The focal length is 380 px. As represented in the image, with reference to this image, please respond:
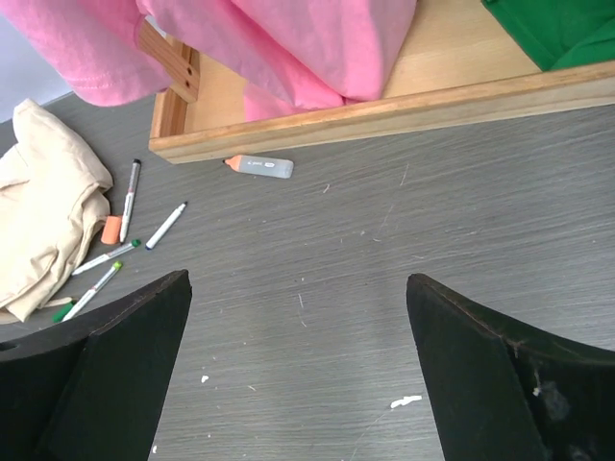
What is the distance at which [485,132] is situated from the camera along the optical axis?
40.7cm

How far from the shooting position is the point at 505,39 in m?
0.417

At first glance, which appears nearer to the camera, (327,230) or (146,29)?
(327,230)

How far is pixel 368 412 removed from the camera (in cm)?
38.1

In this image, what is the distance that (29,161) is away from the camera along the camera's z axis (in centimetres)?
58.7

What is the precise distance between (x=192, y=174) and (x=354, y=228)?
0.251 m

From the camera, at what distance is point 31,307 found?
54.3cm

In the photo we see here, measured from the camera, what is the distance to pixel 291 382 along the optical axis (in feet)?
1.365

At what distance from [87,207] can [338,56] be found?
40.5 cm

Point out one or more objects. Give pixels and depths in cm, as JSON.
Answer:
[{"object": "grey marker", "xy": [260, 166], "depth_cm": 48.2}]

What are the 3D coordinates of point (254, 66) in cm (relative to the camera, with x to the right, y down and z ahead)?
(-4.6, -16.0, 35.7)

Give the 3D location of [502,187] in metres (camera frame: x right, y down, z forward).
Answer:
(0.207, -0.049, 0.388)

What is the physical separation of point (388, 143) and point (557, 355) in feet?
1.319

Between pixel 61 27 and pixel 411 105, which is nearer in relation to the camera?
pixel 61 27

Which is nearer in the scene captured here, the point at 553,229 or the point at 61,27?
the point at 61,27

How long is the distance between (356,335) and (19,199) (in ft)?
1.855

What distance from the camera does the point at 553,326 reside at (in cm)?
34.4

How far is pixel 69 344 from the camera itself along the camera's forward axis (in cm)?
7.5
